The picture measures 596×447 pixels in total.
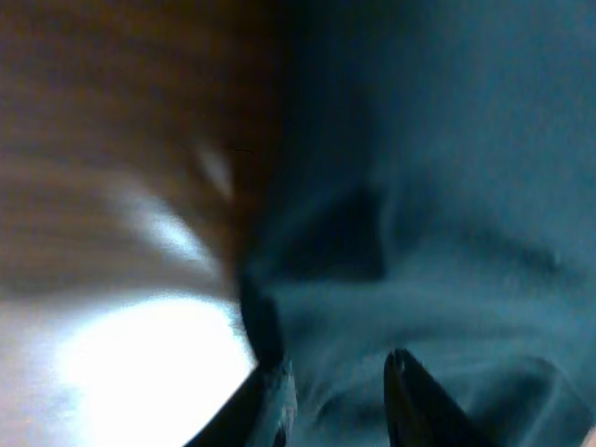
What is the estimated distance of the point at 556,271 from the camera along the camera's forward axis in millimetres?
144

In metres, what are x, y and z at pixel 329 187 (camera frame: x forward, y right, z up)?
(0.096, 0.007, 0.008)

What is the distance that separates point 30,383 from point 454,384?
0.136m

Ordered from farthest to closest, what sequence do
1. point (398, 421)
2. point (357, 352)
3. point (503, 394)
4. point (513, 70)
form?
point (503, 394) > point (357, 352) > point (513, 70) > point (398, 421)

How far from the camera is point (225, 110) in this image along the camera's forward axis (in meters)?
0.083

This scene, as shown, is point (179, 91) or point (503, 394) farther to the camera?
point (503, 394)

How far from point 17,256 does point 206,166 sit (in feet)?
0.124

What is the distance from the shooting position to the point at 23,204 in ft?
0.257

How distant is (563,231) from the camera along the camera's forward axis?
135 millimetres

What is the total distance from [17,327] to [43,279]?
1.2 centimetres

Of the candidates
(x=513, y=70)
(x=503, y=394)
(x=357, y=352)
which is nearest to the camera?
(x=513, y=70)

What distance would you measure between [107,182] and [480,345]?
136 mm

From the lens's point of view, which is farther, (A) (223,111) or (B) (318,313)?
(B) (318,313)

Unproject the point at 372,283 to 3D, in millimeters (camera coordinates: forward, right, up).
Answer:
(113, 20, -16)

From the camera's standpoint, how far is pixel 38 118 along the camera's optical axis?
0.073 metres

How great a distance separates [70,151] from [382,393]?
0.113m

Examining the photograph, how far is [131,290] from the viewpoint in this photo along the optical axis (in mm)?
93

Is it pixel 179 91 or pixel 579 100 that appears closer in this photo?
pixel 179 91

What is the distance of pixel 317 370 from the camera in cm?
12.2

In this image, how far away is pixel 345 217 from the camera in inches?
3.98

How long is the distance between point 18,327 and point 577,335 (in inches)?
8.05

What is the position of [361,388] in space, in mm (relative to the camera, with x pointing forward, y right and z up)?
(132, 20, -52)

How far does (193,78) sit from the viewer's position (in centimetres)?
7.8
